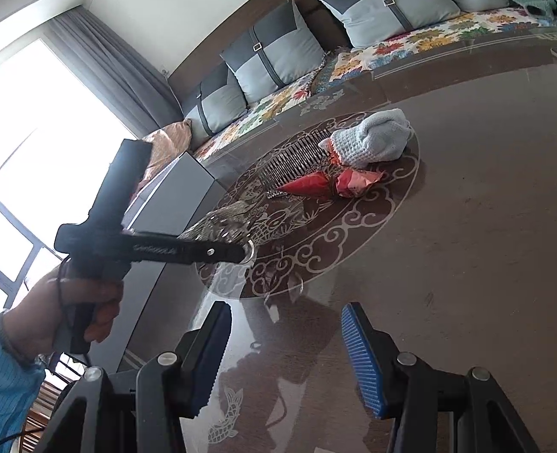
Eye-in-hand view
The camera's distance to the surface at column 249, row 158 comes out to 56 cm.
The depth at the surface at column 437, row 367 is 11 cm.
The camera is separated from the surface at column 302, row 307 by 21 cm.
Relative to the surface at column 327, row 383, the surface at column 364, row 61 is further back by 63 cm.
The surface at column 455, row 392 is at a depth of 6 cm.
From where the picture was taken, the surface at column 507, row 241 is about 13 cm away.
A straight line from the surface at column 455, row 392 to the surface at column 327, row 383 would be 11 cm long.
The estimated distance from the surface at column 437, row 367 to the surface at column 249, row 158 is 52 cm.
